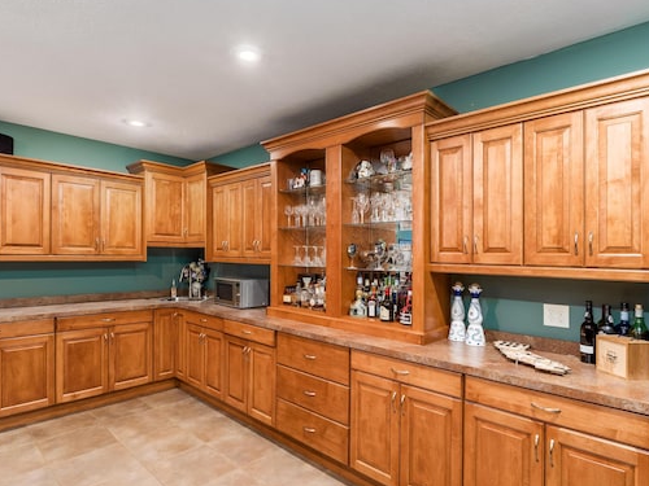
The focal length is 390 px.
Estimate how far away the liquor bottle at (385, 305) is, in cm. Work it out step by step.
Edge pixels: (386, 286), (386, 321)
Real size ≈ 25.0 cm
Apparent size = 321 - 286 = 35 px
Depth = focal length * real size / apparent size = 390 * 25.0 / 35 = 278.6 cm
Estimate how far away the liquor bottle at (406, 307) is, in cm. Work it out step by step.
Edge pixels: (408, 289), (408, 325)
Real size ≈ 23.9 cm
Apparent size = 325 - 289 = 36 px
Depth = focal length * real size / apparent size = 390 * 23.9 / 36 = 258.9 cm
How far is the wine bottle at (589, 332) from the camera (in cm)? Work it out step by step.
Edge pixels: (590, 300), (586, 362)
Real size ≈ 32.7 cm
Apparent size = sqrt((590 - 586)^2 + (362 - 300)^2) = 62 px
Depth = focal length * real size / apparent size = 390 * 32.7 / 62 = 205.7 cm
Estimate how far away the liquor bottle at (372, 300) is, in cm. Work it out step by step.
Edge pixels: (372, 282), (372, 317)
Real size ≈ 25.9 cm
Apparent size = 317 - 282 = 35 px
Depth = focal length * real size / apparent size = 390 * 25.9 / 35 = 288.6 cm
